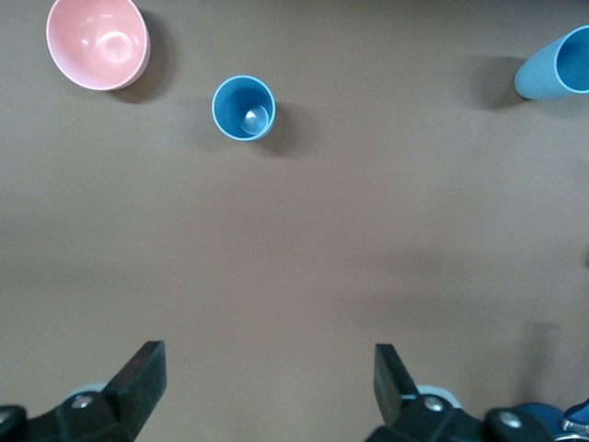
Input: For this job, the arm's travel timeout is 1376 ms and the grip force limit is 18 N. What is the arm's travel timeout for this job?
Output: The arm's travel timeout is 1376 ms.
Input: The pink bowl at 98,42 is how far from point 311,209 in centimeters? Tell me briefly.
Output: About 40.2 cm apart.
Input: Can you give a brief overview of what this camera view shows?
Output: A pink bowl and two blue cups sit on a plain greyish-beige surface, spread across the upper part of the view. Two black gripper fingers reach in from the bottom, and part of a dark blue object shows in the bottom right corner.
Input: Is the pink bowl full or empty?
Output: Empty
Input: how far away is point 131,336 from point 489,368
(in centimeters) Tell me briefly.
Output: Roughly 62.4 cm in a straight line.
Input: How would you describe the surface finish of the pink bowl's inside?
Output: Smooth and glossy
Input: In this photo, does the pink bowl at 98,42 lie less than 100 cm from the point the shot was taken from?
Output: yep
